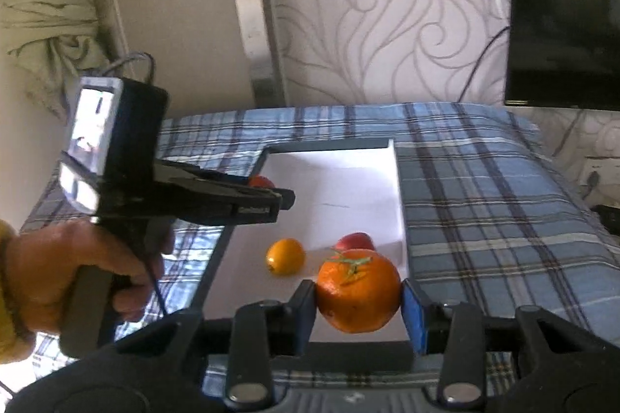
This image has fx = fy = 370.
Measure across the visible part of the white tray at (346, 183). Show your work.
Real span ≈ 19.4 cm
Edges: (222, 234), (402, 212)
Span in the image = √((402 − 222)² + (234 − 212)²) = 181 px
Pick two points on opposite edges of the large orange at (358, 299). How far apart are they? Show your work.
Real span ≈ 3.3 cm
Edges: (358, 249), (358, 332)
Span in the image = 332 − 249 = 83 px
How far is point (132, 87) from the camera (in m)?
0.152
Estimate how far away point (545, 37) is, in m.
0.583
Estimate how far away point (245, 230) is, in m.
0.381
